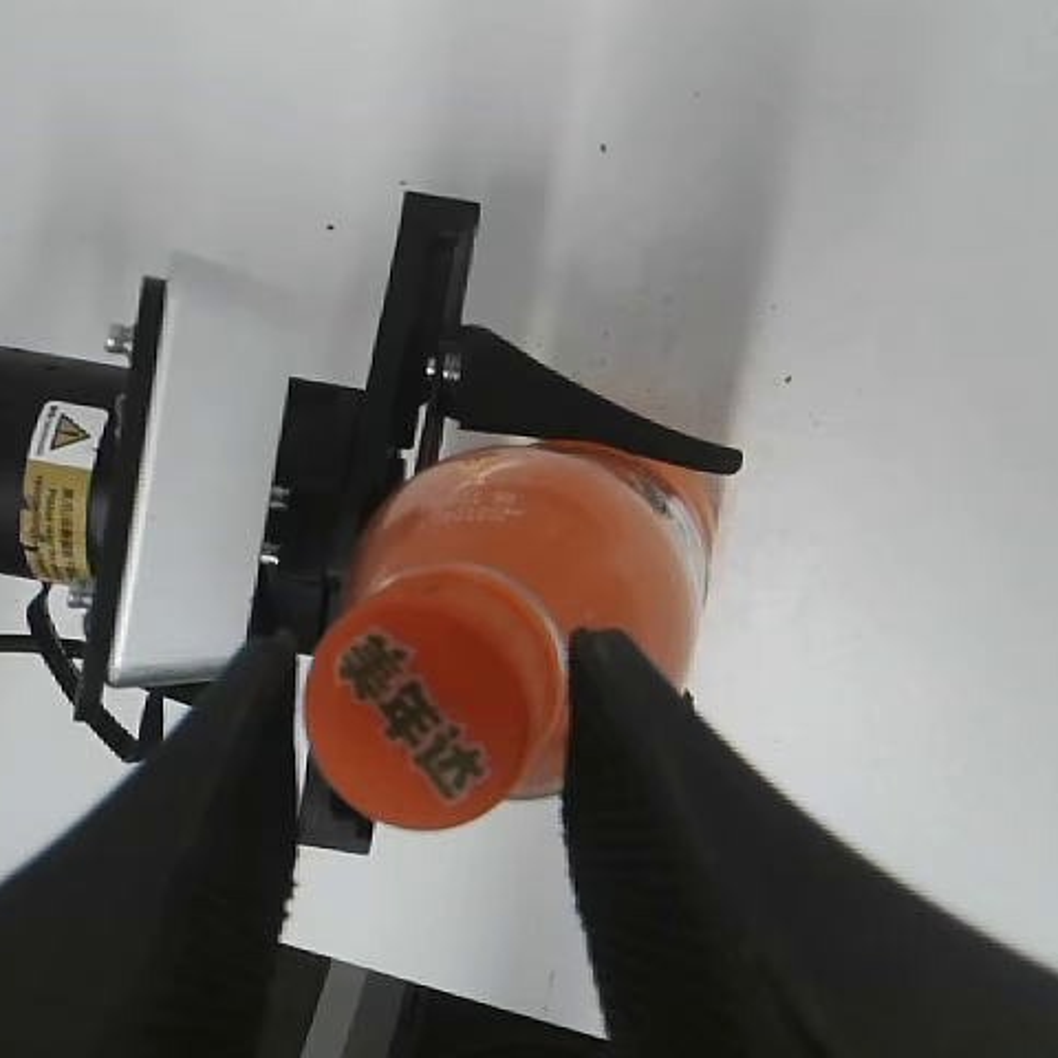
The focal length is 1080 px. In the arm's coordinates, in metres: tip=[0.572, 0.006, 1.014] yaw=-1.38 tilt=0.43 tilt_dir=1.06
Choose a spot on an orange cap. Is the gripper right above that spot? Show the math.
Orange cap: at (433, 695)
Going straight down, the gripper lands at: (443, 706)
Error right in the image ≈ -0.002 m
Error up in the image ≈ 0.001 m
Image right, in the arm's axes = (cos(yaw), sin(yaw)) = (cos(-1.38), sin(-1.38)) = (0.190, -0.982)
Image up, in the arm's axes = (-sin(yaw), cos(yaw)) = (0.982, 0.190)
Move = error right × image right + error up × image up = -0.002 × (0.190, -0.982) + 0.001 × (0.982, 0.190) = (0.001, 0.002) m
Goal = tip + move = (0.572, 0.006) + (0.001, 0.002) = (0.573, 0.008) m
Distance to move = √(0.001² + 0.002²) = 0.002 m
Lined up (within 0.02 m)? 0.002 < 0.02, so yes
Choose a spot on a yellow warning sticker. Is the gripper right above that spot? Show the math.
Yellow warning sticker: at (60, 430)
Going straight down, the gripper lands at: (443, 706)
Error right in the image ≈ -0.119 m
Error up in the image ≈ 0.020 m
Image right, in the arm's axes = (cos(yaw), sin(yaw)) = (cos(-1.38), sin(-1.38)) = (0.190, -0.982)
Image up, in the arm's axes = (-sin(yaw), cos(yaw)) = (0.982, 0.190)
Move = error right × image right + error up × image up = -0.119 × (0.190, -0.982) + 0.020 × (0.982, 0.190) = (-0.003, 0.121) m
Goal = tip + move = (0.572, 0.006) + (-0.003, 0.121) = (0.569, 0.127) m
Distance to move = √((-0.003)² + 0.121²) = 0.121 m
Lined up (within 0.02 m)? 0.121 ≥ 0.02, so no
